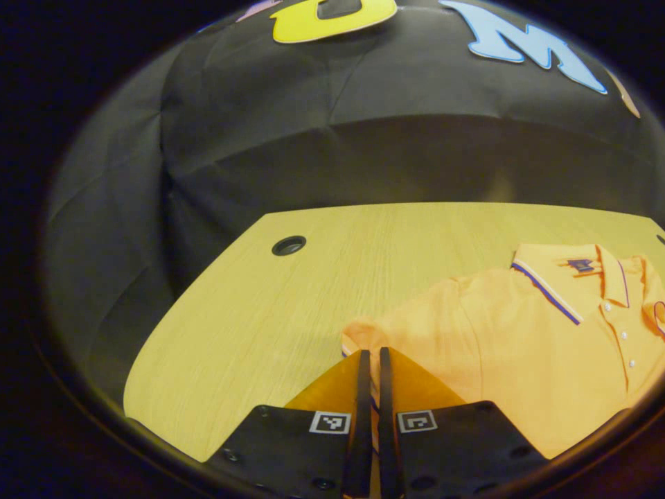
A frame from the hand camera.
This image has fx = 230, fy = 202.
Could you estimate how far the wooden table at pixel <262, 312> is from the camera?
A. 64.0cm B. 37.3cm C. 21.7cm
C
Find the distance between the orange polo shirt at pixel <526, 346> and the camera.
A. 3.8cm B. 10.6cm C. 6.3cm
B
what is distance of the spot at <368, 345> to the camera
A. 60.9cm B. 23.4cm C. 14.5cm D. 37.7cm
C
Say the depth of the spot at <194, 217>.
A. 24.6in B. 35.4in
A
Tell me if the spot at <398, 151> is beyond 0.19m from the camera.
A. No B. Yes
B
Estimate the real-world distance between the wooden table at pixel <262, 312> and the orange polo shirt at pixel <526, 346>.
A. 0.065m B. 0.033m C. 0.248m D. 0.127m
C
